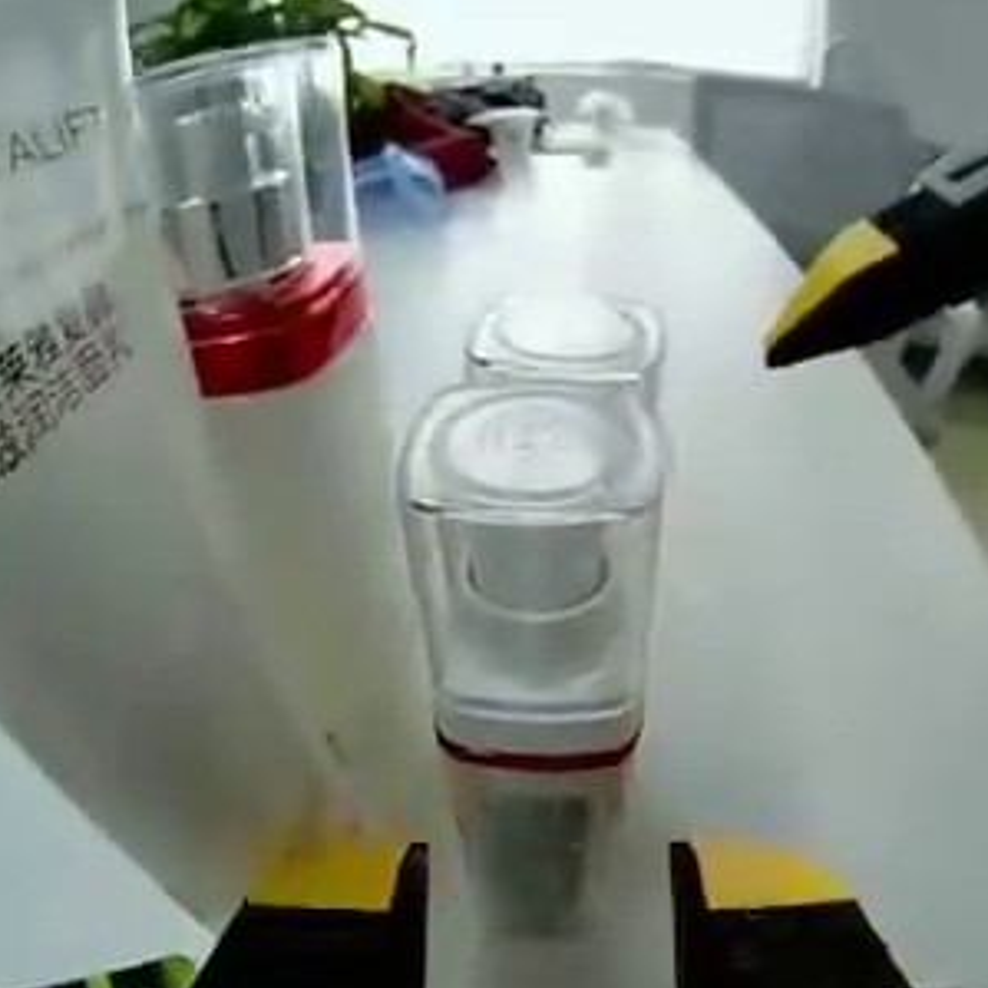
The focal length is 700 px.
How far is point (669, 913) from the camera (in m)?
0.146
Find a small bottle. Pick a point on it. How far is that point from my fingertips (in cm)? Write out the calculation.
Where the fingertips would meet: at (513, 815), depth ≈ 12.4 cm
Small bottle: at (530, 484), depth ≈ 6.8 cm
Forward = object depth - fingertip depth = 6.8 - 12.4 = -5.6 cm
Right of the fingertips ≈ 0.3 cm
Down from the fingertips ≈ -5.7 cm
Straight-line distance = √(forward² + right² + down²) = √((-5.6)² + 0.3² + (-5.7)²) = 8.0 cm
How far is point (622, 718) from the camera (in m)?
0.082
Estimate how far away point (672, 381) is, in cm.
35.2
